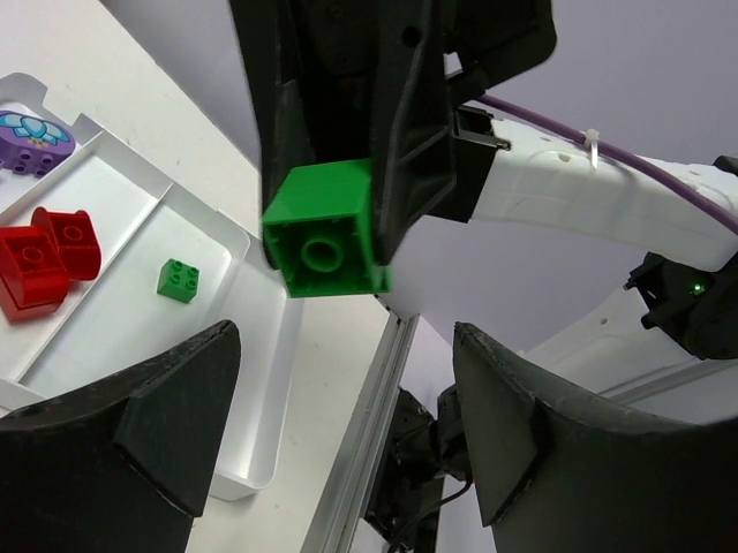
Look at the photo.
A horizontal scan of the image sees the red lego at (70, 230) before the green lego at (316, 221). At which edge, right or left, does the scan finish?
right
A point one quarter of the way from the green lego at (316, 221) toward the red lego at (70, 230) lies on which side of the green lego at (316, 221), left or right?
left
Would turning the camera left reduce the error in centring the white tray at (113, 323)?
yes
